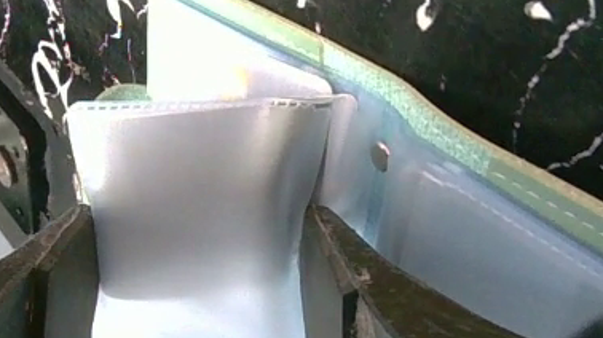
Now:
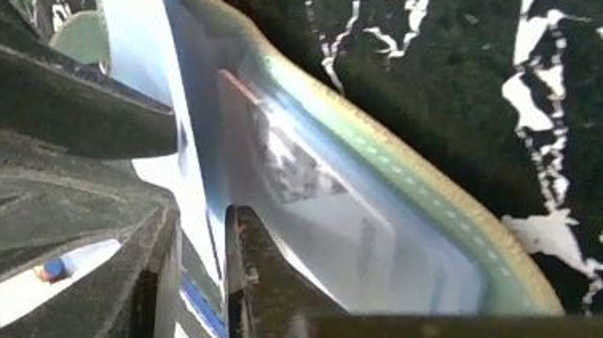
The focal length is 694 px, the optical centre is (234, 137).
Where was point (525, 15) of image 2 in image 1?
out of view
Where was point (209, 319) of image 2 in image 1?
out of view
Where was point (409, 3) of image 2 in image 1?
out of view
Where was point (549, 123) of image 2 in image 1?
out of view
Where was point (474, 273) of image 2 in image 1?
out of view
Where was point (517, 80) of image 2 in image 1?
out of view
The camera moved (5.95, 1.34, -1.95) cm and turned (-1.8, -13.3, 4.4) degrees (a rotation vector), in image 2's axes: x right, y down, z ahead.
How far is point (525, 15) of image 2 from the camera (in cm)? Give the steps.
Match in image 1: out of view, so can't triangulate
Depth by eye ≈ 8.3 cm
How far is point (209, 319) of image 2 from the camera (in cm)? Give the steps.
Match in image 1: out of view, so can't triangulate
Depth by eye ≈ 28.4 cm
